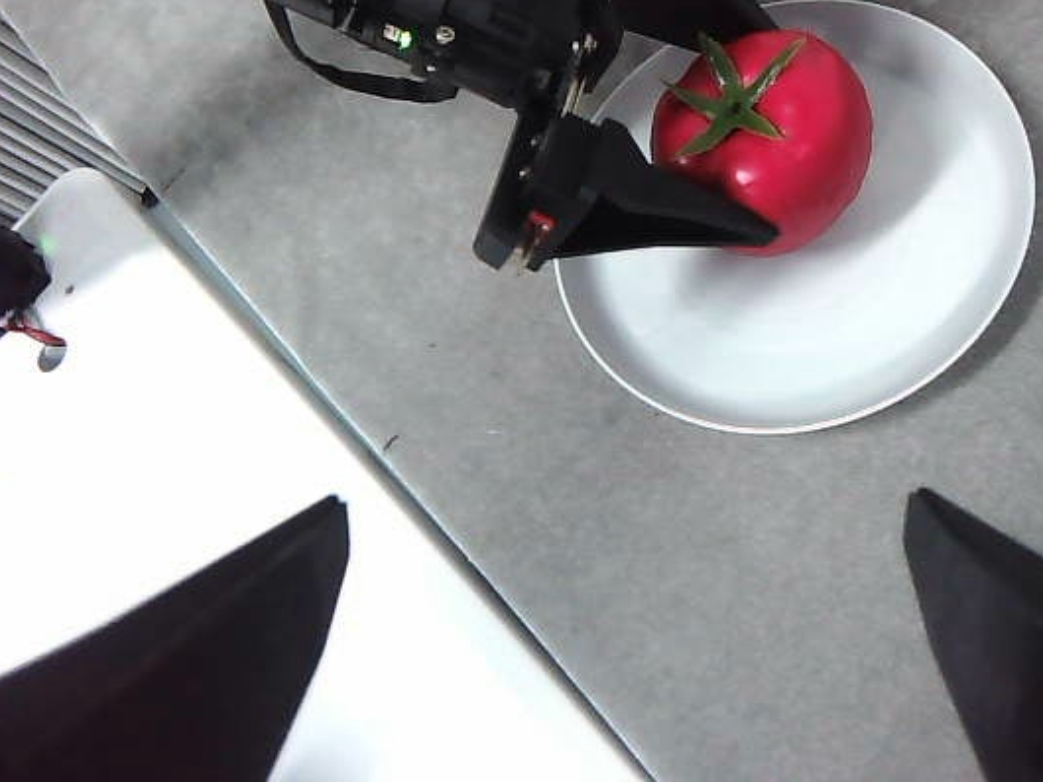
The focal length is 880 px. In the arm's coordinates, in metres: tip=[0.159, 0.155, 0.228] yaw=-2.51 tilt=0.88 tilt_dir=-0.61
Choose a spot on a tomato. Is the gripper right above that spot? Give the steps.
Tomato: pixel (766, 130)
Where the gripper would land: (852, 646)
Error right in the image ≈ -0.001 m
Error up in the image ≈ 0.154 m
Image right, in the arm's axes = (cos(yaw), sin(yaw)) = (cos(-2.51), sin(-2.51)) = (-0.807, -0.590)
Image up, in the arm's axes = (-sin(yaw), cos(yaw)) = (0.590, -0.807)
Move = error right × image right + error up × image up = -0.001 × (-0.807, -0.590) + 0.154 × (0.590, -0.807) = (0.092, -0.124) m
Target = tip + move = (0.159, 0.155) + (0.092, -0.124) = (0.251, 0.031) m
Length of the move = √(0.092² + (-0.124)²) = 0.154 m
Lined up (within 0.02 m)? 0.154 ≥ 0.02, so no
